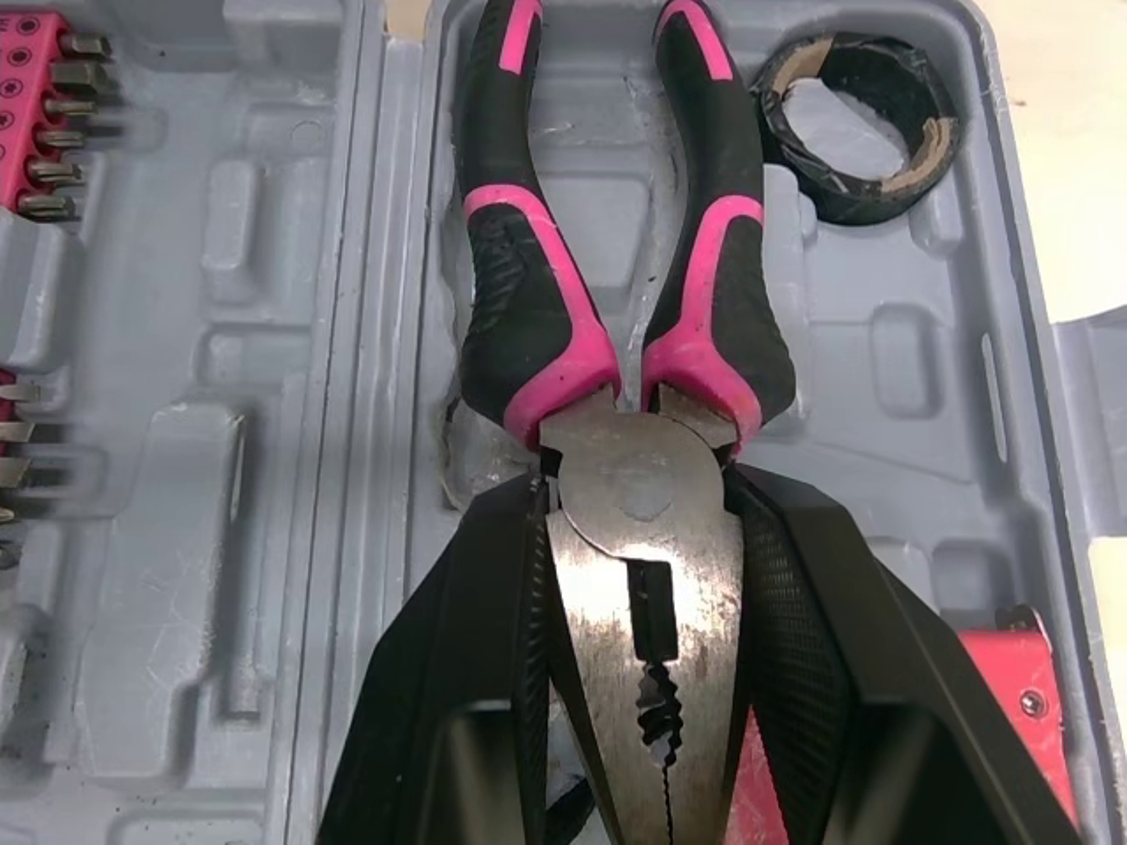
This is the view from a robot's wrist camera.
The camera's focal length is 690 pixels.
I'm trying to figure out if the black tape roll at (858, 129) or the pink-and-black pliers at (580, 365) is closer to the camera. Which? the pink-and-black pliers
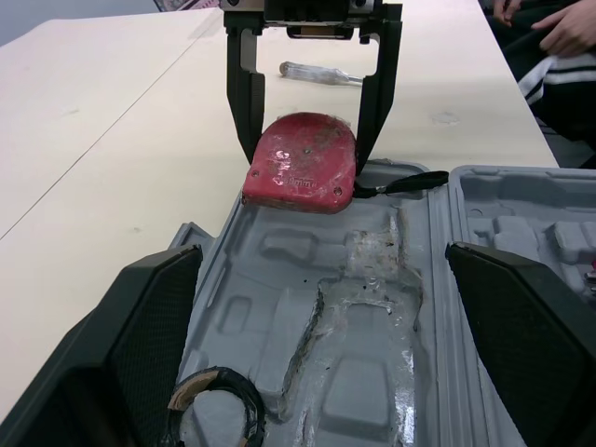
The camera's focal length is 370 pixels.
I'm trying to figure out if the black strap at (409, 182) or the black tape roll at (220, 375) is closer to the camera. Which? the black tape roll
